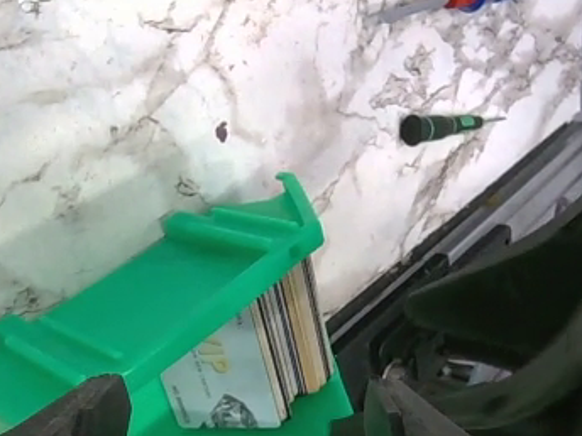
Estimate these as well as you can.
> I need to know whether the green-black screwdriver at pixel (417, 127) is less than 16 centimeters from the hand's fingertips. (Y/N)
N
